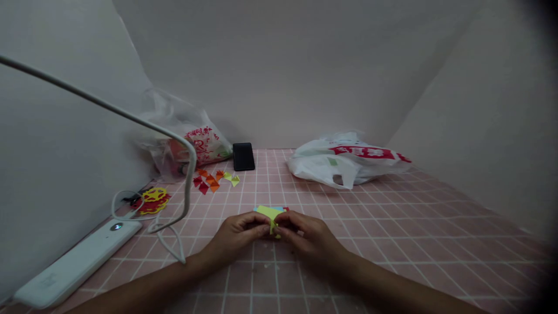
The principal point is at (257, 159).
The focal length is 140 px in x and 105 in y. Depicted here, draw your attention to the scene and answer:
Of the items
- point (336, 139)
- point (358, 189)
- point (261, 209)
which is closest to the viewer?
point (261, 209)

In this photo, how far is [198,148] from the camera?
0.42m

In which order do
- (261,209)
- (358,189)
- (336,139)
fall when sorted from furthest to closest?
(336,139), (358,189), (261,209)

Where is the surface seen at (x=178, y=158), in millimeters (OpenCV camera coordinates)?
(-248, -5, 425)

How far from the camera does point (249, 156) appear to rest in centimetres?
53.7

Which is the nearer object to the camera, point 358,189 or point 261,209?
point 261,209

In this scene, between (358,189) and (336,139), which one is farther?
(336,139)

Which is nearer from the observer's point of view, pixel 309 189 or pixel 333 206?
pixel 333 206

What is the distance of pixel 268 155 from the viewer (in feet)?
1.95

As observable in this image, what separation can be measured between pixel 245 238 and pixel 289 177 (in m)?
0.29

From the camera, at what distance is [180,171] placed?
1.481 feet

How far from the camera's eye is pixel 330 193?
391mm

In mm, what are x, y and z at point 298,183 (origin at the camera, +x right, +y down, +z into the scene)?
(129, 101, 429)

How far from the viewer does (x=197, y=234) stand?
0.29m

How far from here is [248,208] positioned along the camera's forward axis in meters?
0.35

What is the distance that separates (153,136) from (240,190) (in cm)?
32.4

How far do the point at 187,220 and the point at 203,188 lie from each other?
0.12m

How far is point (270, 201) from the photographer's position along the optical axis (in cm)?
36.8

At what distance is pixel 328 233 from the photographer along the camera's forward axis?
202mm

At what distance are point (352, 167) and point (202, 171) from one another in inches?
18.09

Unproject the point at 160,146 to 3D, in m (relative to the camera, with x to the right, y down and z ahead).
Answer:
(-0.285, -0.053, 0.397)

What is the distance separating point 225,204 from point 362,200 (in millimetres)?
370

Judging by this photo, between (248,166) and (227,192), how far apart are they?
146mm
